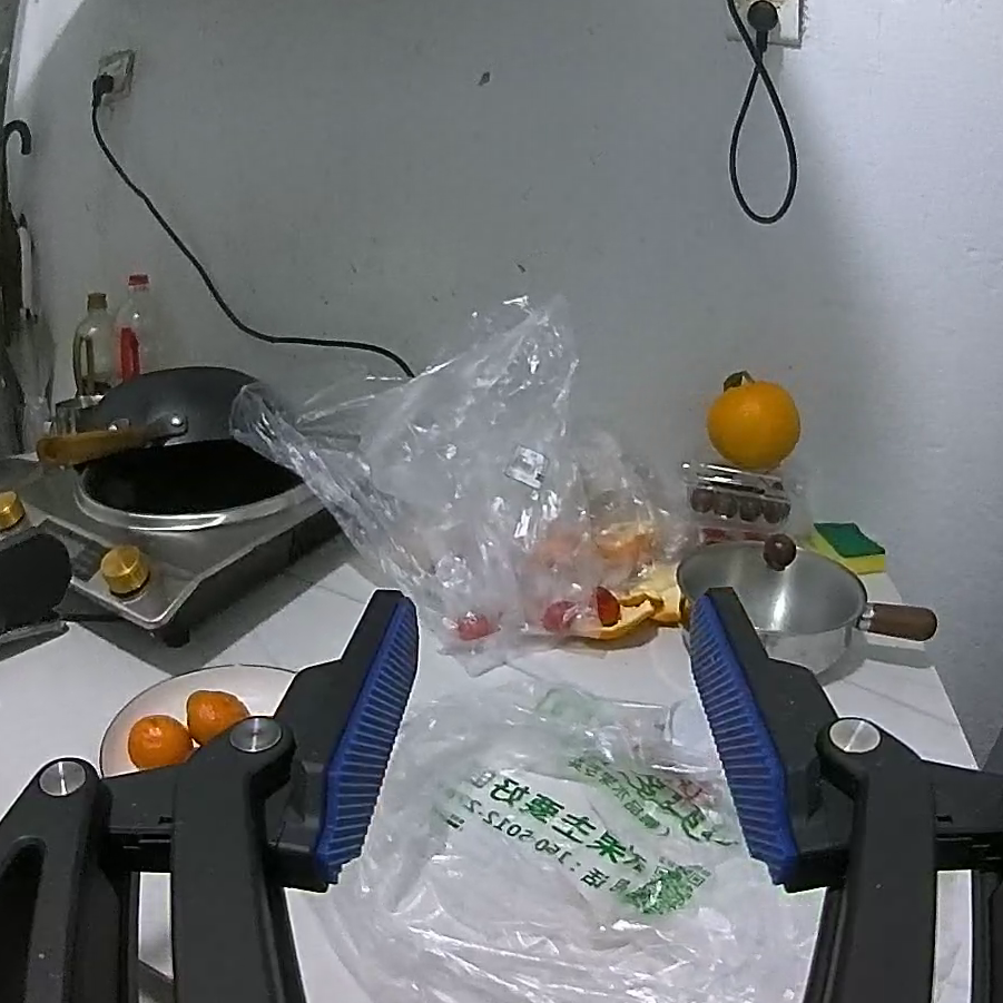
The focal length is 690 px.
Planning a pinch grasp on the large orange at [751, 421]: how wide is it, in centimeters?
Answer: I'd say 9.4 centimeters.
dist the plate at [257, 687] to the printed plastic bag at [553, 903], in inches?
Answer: About 10.2 inches.
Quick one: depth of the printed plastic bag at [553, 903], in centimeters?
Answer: The depth is 30.4 centimeters.
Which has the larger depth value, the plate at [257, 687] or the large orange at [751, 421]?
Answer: The large orange.
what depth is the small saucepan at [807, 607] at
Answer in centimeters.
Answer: It's about 54.9 centimeters away.
